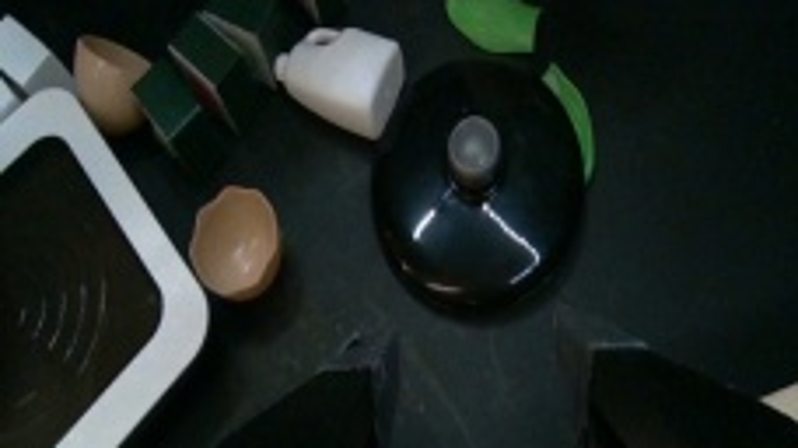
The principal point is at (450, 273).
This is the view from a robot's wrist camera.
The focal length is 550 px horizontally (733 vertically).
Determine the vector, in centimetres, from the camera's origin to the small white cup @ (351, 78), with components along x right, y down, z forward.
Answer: [-4.9, -7.3, 27.3]
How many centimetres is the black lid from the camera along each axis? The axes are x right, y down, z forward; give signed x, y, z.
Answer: [1.3, -3.3, 25.6]
